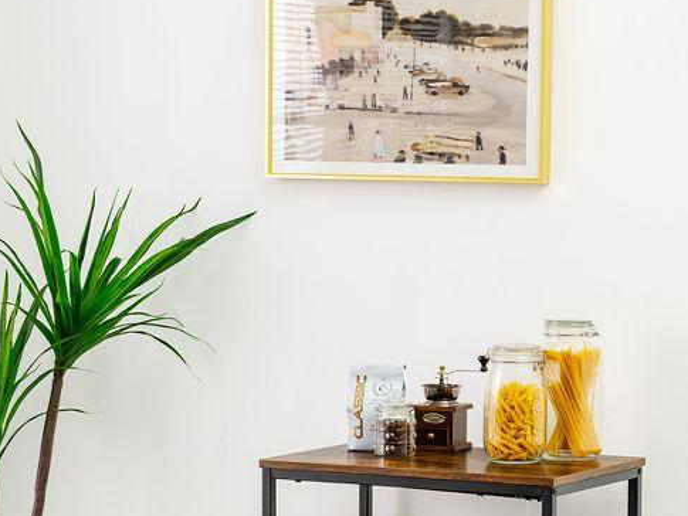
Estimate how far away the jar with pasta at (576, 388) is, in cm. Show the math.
Edges: (571, 319), (571, 459)
Physical size: about 29.7 cm
Size in the image = 459 - 319 = 140 px
Focal length: about 1810 px
Distance = focal length * physical size / size in the image = 1810 * 29.7 / 140 = 384.0 cm
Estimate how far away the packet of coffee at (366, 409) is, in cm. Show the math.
Edges: (373, 365), (373, 451)
Physical size: about 18.9 cm
Size in the image = 451 - 365 = 86 px
Distance = focal length * physical size / size in the image = 1810 * 18.9 / 86 = 397.8 cm
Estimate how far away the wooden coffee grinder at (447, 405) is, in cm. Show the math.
Edges: (479, 355), (458, 452)
Physical size: about 21.5 cm
Size in the image = sqrt((479 - 458)^2 + (452 - 355)^2) = 99 px
Distance = focal length * physical size / size in the image = 1810 * 21.5 / 99 = 393.1 cm
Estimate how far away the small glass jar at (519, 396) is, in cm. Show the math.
Edges: (516, 345), (514, 463)
Physical size: about 24.5 cm
Size in the image = sqrt((516 - 514)^2 + (463 - 345)^2) = 118 px
Distance = focal length * physical size / size in the image = 1810 * 24.5 / 118 = 375.8 cm
